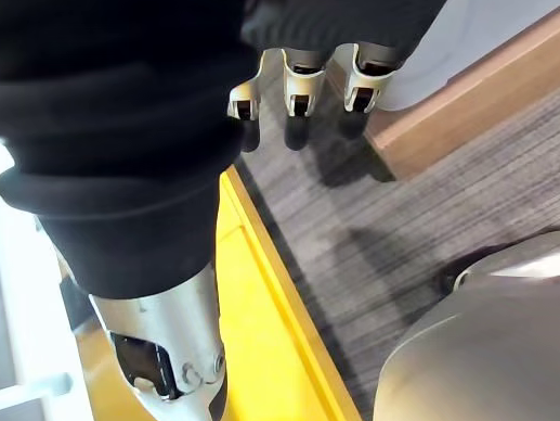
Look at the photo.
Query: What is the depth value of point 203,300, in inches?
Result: 2.5
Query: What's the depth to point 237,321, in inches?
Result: 18.5
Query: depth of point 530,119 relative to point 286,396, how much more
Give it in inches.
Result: 4.6
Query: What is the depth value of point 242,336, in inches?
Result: 18.3
